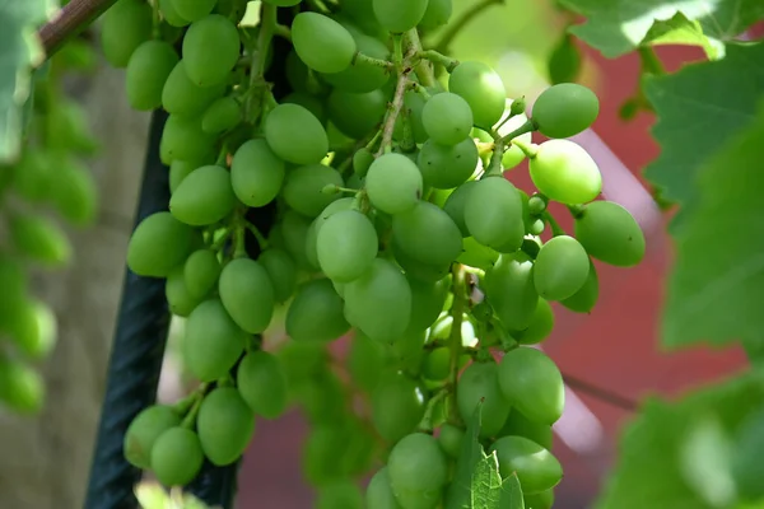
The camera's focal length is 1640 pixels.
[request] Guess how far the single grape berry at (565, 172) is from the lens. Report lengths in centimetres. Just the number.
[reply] 35.4
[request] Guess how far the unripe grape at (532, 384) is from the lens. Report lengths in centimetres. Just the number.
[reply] 35.4
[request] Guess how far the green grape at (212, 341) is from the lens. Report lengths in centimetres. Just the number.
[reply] 37.5
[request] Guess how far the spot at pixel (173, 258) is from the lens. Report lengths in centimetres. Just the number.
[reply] 39.0
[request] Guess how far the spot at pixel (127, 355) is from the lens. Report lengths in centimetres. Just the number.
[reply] 43.9
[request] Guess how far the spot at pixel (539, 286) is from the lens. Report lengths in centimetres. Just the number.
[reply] 34.7
